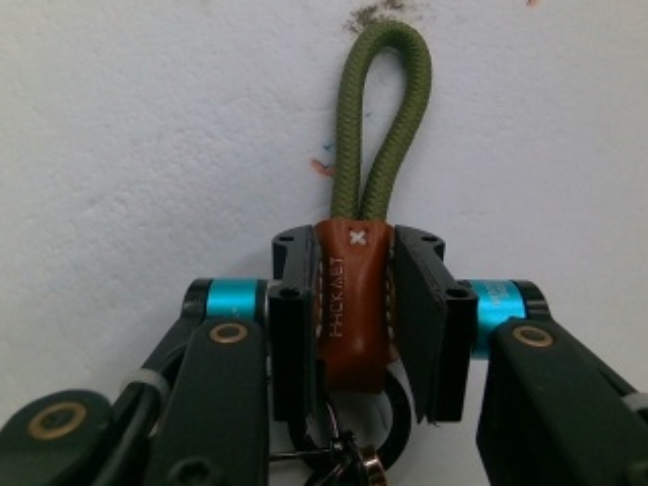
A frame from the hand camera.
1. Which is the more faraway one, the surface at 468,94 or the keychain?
The surface at 468,94 is further.
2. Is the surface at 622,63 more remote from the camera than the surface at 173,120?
Yes
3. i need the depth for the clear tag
This image doesn't seem to have a clear tag in it.
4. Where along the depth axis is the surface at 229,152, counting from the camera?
Approximately 122 mm.
